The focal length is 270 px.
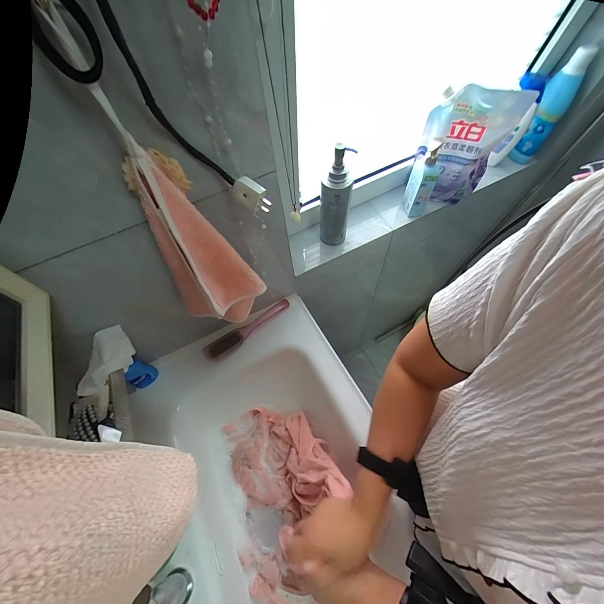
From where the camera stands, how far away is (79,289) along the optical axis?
41.3cm

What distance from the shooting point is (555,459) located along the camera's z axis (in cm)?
18.2

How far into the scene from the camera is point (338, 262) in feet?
2.344

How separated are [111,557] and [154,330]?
466 mm

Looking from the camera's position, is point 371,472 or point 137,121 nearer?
point 137,121

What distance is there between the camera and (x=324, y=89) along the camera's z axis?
40.6 centimetres

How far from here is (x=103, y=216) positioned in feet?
1.145

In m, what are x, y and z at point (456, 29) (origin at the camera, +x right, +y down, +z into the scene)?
(0.240, -0.424, 0.423)

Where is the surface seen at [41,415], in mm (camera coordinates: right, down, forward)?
(-273, 119, 285)

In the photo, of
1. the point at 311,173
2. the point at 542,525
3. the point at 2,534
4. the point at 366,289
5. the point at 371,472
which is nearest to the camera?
the point at 2,534

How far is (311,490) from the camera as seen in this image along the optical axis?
51.8 centimetres

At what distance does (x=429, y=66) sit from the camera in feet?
1.508

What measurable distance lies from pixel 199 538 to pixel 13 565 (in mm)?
497

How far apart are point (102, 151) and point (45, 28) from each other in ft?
0.330

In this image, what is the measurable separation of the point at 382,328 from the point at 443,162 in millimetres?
888

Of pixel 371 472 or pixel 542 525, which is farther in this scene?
pixel 371 472

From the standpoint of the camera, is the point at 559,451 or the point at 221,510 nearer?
the point at 559,451

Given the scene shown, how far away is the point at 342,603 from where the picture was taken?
13.36 inches

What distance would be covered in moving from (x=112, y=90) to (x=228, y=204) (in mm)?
178

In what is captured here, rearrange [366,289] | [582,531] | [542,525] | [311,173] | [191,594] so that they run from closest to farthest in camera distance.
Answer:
[582,531] < [542,525] < [191,594] < [311,173] < [366,289]

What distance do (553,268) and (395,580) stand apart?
0.409 m

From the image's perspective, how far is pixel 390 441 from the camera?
14.39 inches

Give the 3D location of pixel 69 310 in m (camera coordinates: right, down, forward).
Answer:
(-0.366, 0.013, 0.428)
